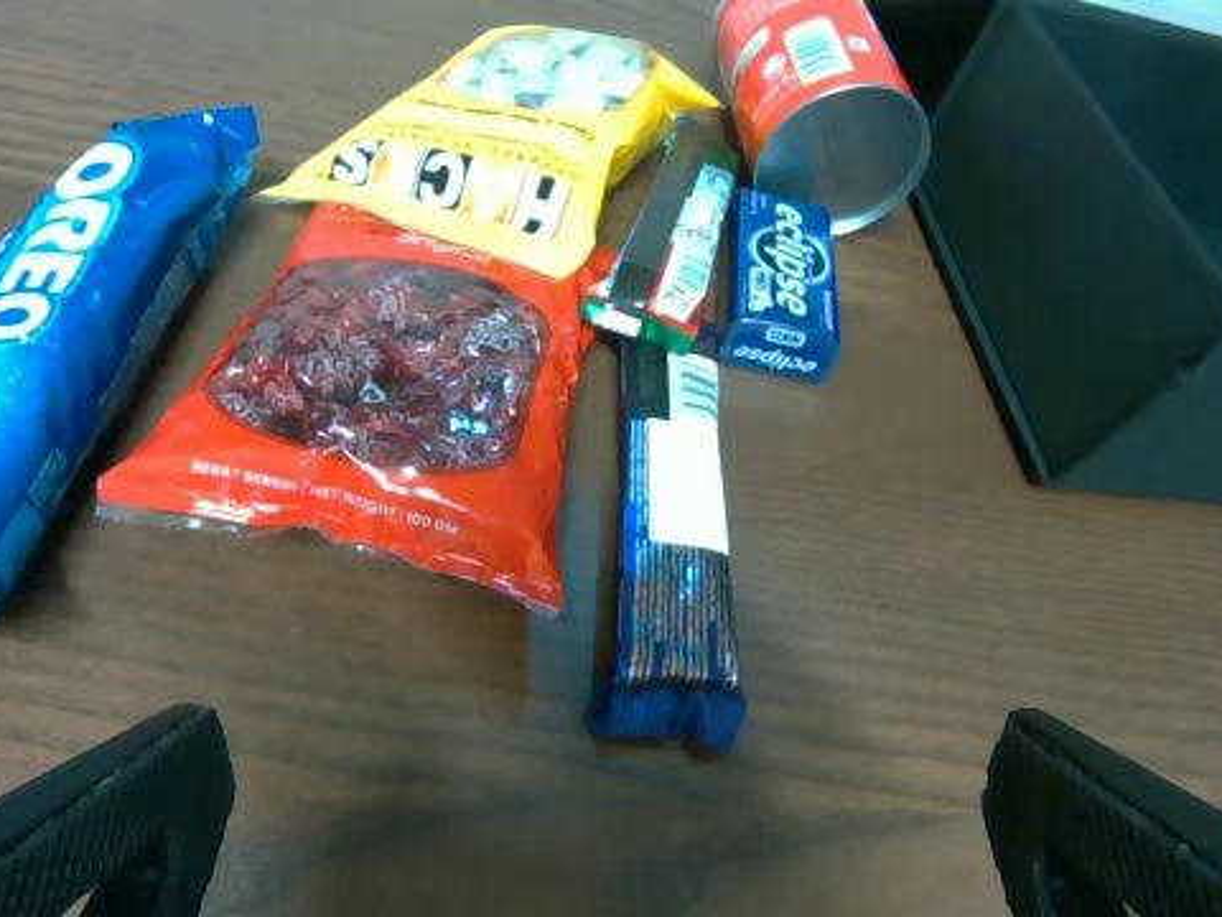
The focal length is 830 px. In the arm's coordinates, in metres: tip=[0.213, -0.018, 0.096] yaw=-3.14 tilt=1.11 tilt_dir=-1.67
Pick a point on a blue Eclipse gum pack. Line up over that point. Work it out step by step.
Blue Eclipse gum pack: at (780, 340)
Going straight down, the gripper lands at: (496, 907)
Error right in the picture: about 0.079 m
Error up in the picture: about 0.170 m
Picture right, in the arm's axes = (cos(yaw), sin(yaw)) = (cos(-3.14), sin(-3.14)) = (-1.000, -0.002)
Picture up, in the arm's axes = (-sin(yaw), cos(yaw)) = (0.002, -1.000)
Move = error right * picture right + error up * picture up = 0.079 * (-1.000, -0.002) + 0.170 * (0.002, -1.000) = (-0.079, -0.170) m
Goal = tip + move = (0.213, -0.018) + (-0.079, -0.170) = (0.134, -0.188) m
Length of the move = sqrt((-0.079)^2 + (-0.170)^2) = 0.187 m
Lined up before moving (within 0.02 m)? 0.187 >= 0.02, so no
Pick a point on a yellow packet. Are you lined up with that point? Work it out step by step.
Yellow packet: at (484, 161)
Going straight down, the gripper lands at: (496, 907)
Error right in the picture: about -0.026 m
Error up in the picture: about 0.217 m
Picture right, in the arm's axes = (cos(yaw), sin(yaw)) = (cos(-3.14), sin(-3.14)) = (-1.000, -0.002)
Picture up, in the arm's axes = (-sin(yaw), cos(yaw)) = (0.002, -1.000)
Move = error right * picture right + error up * picture up = -0.026 * (-1.000, -0.002) + 0.217 * (0.002, -1.000) = (0.026, -0.217) m
Goal = tip + move = (0.213, -0.018) + (0.026, -0.217) = (0.239, -0.235) m
Length of the move = sqrt(0.026^2 + (-0.217)^2) = 0.219 m
Lined up (within 0.02 m)? 0.219 >= 0.02, so no
